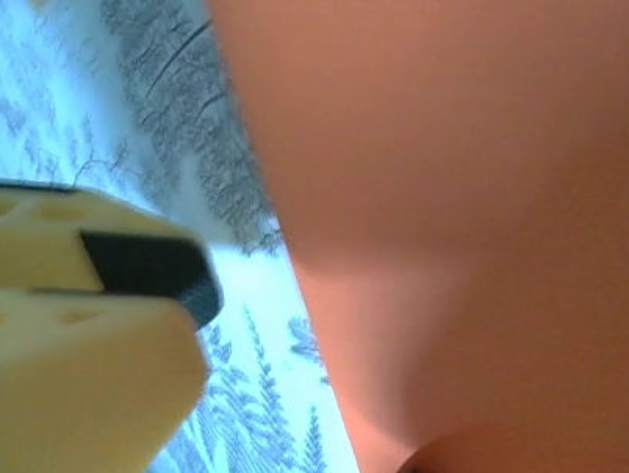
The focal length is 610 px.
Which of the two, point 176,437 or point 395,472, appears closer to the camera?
point 395,472

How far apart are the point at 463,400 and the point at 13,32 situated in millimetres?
223

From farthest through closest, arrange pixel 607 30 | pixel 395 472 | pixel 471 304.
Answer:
1. pixel 395 472
2. pixel 471 304
3. pixel 607 30

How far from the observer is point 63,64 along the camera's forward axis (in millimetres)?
193

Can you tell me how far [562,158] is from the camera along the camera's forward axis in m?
0.056

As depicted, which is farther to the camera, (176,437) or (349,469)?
(176,437)

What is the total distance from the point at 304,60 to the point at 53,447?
0.059 metres

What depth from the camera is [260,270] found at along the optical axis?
0.125 m

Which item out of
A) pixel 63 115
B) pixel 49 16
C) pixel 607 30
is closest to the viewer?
pixel 607 30

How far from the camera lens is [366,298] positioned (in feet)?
0.307

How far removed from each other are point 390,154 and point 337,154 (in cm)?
1.2

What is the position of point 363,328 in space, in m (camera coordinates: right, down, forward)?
(0.008, 0.015, 0.097)

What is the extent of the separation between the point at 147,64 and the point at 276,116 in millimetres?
51

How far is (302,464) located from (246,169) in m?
0.075

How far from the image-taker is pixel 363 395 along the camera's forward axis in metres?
0.105

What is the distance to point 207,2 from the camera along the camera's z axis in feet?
0.341

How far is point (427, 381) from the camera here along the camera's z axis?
3.38 inches

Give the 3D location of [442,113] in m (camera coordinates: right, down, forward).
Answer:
(0.014, -0.013, 0.066)

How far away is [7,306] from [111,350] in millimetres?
15

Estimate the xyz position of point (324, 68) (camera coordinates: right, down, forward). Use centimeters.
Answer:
(0.1, -2.2, 8.3)

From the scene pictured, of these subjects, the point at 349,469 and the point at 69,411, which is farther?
the point at 349,469

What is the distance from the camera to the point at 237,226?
0.127 m

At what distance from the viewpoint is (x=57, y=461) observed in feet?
0.242
